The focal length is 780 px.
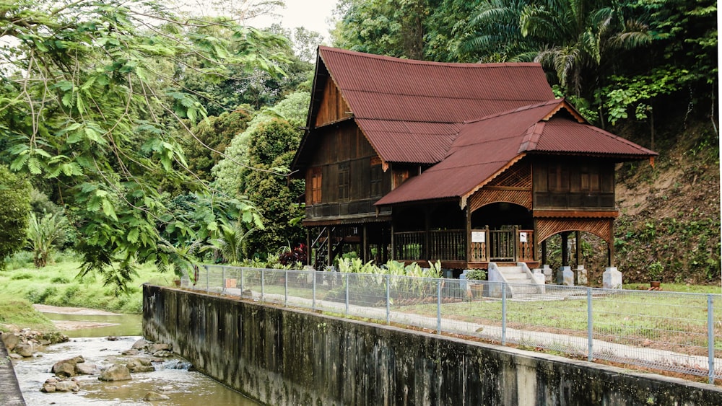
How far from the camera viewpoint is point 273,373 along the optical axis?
61.4ft

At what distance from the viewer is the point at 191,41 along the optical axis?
1191 centimetres

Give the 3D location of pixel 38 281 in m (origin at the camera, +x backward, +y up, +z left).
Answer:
(-48.50, -4.89, 20.05)

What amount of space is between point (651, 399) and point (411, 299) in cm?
640

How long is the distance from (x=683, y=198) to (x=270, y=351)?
57.5ft

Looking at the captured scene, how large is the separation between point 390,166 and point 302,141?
265 inches

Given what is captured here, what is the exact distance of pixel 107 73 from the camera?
10.6m

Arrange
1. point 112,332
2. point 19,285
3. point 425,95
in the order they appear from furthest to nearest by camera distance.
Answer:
point 19,285 → point 112,332 → point 425,95

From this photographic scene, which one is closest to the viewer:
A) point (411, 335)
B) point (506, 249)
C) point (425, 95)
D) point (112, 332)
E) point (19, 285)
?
point (411, 335)

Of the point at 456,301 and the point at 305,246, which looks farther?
the point at 305,246

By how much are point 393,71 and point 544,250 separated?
29.6ft

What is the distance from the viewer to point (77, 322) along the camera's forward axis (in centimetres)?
3784

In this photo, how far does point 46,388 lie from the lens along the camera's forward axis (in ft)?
67.3

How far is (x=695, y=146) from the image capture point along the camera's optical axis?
98.8 feet

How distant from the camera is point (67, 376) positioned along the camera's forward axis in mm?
22578

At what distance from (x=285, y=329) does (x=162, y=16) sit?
8.51m

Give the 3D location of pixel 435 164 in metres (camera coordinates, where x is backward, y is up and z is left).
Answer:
(-26.25, 1.31, -2.49)

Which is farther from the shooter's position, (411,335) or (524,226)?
(524,226)

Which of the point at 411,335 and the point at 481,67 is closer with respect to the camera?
the point at 411,335

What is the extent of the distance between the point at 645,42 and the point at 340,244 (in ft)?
49.5

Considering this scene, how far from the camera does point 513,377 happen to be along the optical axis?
10.6m

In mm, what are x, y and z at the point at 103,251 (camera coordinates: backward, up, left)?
(-12461, -773, 4113)

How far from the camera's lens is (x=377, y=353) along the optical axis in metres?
14.1
